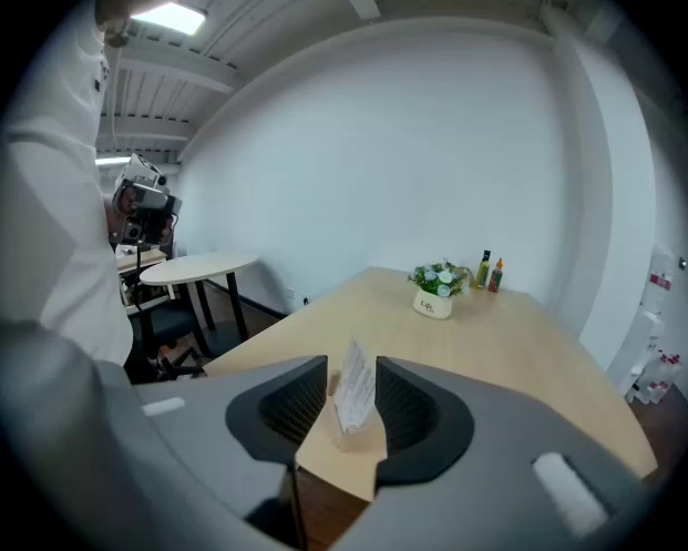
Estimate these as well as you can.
| point (280, 259) depth estimate (cm) | 152.0 |
| point (259, 223) vs point (479, 187) farther | point (259, 223) |
| farther of point (351, 266) and point (226, 355) | point (351, 266) |
| depth reading for point (359, 271) (cm) | 117.6 |
